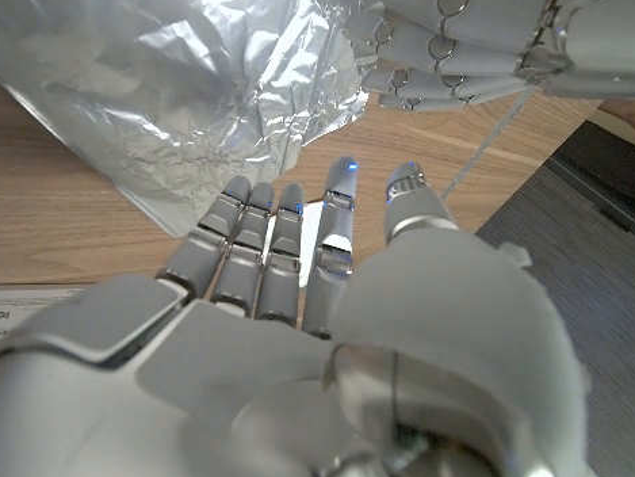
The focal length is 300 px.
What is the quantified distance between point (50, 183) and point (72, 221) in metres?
0.032

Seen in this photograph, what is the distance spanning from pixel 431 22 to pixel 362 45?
41 millimetres

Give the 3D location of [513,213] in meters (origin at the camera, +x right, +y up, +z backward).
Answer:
(1.017, 0.117, -1.629)

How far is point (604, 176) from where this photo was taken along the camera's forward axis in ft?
4.659

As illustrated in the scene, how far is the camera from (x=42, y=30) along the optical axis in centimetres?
13.6

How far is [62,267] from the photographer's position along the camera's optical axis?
232 millimetres

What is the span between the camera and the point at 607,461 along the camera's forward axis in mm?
1359

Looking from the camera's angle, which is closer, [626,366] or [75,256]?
[75,256]

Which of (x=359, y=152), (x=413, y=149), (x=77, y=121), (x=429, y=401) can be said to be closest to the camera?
(x=429, y=401)

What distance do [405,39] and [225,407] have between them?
175mm

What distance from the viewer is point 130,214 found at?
23.0 centimetres

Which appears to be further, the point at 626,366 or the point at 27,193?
the point at 626,366

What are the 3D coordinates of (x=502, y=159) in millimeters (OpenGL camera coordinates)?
(270, 106, -460)

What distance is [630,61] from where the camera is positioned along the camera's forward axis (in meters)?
0.124

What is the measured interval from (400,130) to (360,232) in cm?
14.0

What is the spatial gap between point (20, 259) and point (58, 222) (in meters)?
0.042

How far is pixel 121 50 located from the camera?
0.153 metres

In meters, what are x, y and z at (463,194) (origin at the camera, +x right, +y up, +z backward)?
(0.225, 0.062, -0.481)

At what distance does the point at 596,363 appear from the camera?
1396 mm

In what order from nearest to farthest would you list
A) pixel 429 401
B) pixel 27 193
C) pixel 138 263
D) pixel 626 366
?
pixel 429 401
pixel 27 193
pixel 138 263
pixel 626 366

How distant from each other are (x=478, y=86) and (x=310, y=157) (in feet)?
0.464

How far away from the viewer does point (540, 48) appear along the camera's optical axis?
0.439 feet

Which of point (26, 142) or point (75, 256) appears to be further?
point (75, 256)
